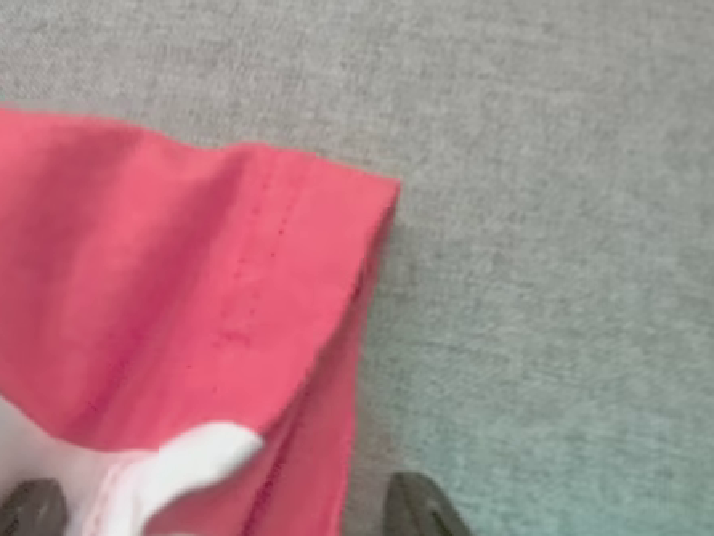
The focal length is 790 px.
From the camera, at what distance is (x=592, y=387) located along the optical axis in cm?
11.6

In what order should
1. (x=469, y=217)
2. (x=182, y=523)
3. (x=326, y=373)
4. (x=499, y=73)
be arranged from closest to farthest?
1. (x=182, y=523)
2. (x=326, y=373)
3. (x=469, y=217)
4. (x=499, y=73)

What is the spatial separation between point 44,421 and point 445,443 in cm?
5.4

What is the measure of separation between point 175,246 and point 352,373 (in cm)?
3.1

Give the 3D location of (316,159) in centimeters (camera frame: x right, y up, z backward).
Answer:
(-0.6, 1.6, -12.6)

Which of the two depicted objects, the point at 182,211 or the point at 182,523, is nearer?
the point at 182,523

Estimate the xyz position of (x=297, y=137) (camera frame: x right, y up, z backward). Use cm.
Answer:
(-1.1, 2.2, -14.4)

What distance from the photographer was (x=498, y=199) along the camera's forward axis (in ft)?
0.45

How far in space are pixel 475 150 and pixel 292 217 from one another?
4.0cm

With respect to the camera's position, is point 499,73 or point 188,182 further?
point 499,73

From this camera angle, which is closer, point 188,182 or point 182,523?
point 182,523

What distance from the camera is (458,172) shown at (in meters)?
0.14

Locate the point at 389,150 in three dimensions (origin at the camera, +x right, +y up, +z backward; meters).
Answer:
(0.005, 0.019, -0.143)

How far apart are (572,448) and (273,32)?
0.10 metres

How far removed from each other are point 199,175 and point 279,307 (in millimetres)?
25

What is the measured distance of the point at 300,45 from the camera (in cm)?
16.1

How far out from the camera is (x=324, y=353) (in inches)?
4.18

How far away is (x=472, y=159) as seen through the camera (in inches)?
5.64

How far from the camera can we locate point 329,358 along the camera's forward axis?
0.355 ft

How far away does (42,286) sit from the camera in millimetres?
101

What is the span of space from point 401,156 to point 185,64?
0.153 feet

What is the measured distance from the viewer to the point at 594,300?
12.6 cm

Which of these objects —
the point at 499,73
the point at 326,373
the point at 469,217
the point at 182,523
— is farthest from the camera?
the point at 499,73
